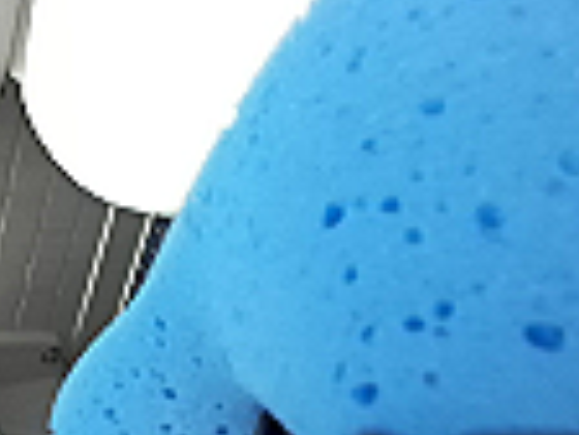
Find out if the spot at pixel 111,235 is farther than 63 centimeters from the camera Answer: yes
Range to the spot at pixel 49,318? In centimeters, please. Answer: about 99.9 centimeters
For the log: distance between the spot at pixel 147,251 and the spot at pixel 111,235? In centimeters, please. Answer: about 11.7 centimeters
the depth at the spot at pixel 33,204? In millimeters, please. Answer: about 856 millimeters
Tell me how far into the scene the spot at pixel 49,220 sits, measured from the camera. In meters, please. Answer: about 0.895 meters
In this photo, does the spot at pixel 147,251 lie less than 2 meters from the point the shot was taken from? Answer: yes
